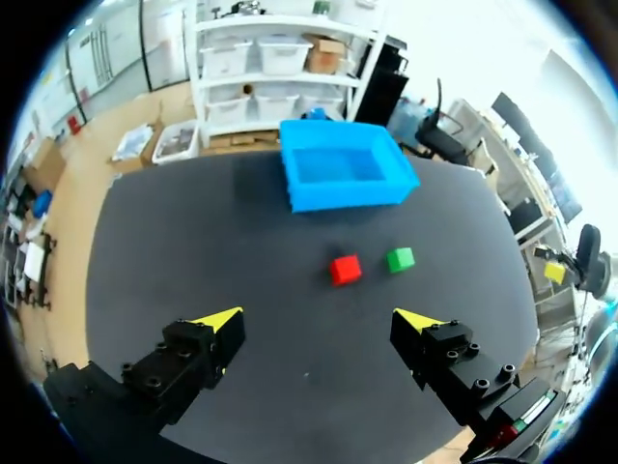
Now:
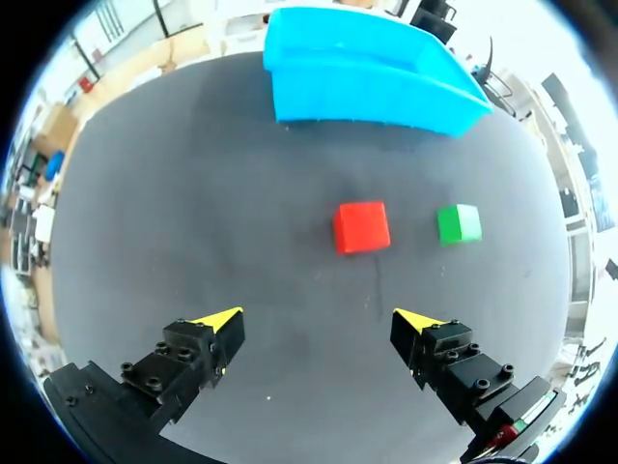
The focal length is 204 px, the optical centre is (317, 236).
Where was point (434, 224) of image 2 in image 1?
[385, 263]
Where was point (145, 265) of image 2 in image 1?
[216, 303]
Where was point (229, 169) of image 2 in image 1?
[268, 244]
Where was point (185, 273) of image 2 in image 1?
[250, 305]
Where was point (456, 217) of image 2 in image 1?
[396, 257]
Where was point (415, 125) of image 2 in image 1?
[369, 204]
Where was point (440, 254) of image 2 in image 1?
[391, 278]
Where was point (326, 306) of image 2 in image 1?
[333, 313]
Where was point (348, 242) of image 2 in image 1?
[340, 277]
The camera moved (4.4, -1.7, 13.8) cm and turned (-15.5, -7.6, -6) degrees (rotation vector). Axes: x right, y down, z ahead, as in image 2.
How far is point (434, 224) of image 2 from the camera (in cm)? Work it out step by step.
In image 1: (385, 263)
Lens distortion: too large to triangulate
Depth by eye ~ 16.6 cm
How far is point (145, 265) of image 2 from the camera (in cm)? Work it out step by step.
In image 1: (216, 303)
Lens distortion: too large to triangulate
Depth by eye ~ 12.9 cm
